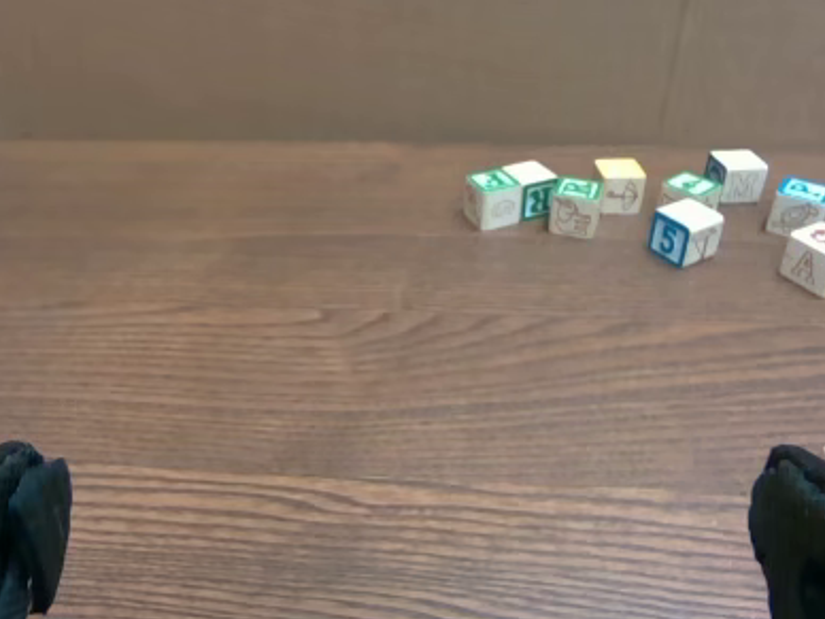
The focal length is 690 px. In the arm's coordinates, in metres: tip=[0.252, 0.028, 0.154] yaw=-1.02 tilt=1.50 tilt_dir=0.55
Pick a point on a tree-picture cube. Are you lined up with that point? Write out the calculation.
Tree-picture cube: at (621, 173)
Where the gripper would land, going straight down: below the picture
Offset right in the picture ~ 0.163 m
Offset up in the picture ~ 0.370 m
Picture right, in the arm's axes = (cos(yaw), sin(yaw)) = (cos(-1.02), sin(-1.02)) = (0.523, -0.852)
Picture up, in the arm's axes = (-sin(yaw), cos(yaw)) = (0.852, 0.523)
Move = offset right * picture right + offset up * picture up = 0.163 * (0.523, -0.852) + 0.370 * (0.852, 0.523) = (0.400, 0.055) m
Goal = tip + move = (0.252, 0.028) + (0.400, 0.055) = (0.652, 0.083) m
Length of the move = sqrt(0.400**2 + 0.055**2) = 0.404 m
Lined up (within 0.02 m)? 0.404 >= 0.02, so no
